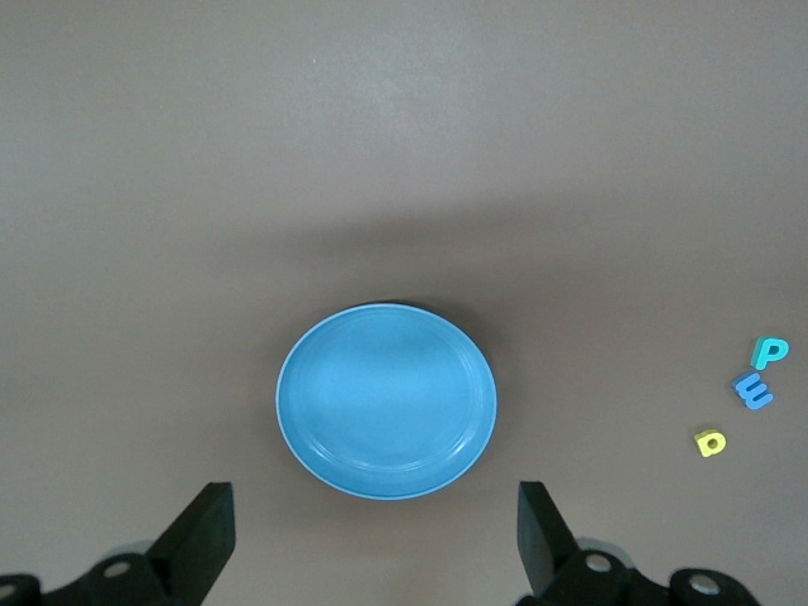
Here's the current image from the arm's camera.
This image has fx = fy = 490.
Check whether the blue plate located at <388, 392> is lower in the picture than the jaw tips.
no
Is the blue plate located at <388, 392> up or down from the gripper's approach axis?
down
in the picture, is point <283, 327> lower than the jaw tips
no
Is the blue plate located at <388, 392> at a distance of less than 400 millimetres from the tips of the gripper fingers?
yes
